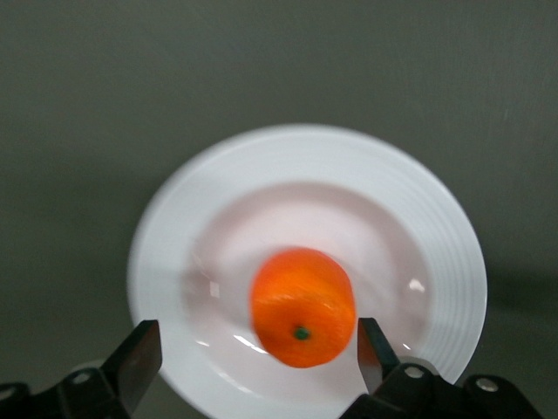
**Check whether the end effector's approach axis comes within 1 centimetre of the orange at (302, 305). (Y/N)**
N

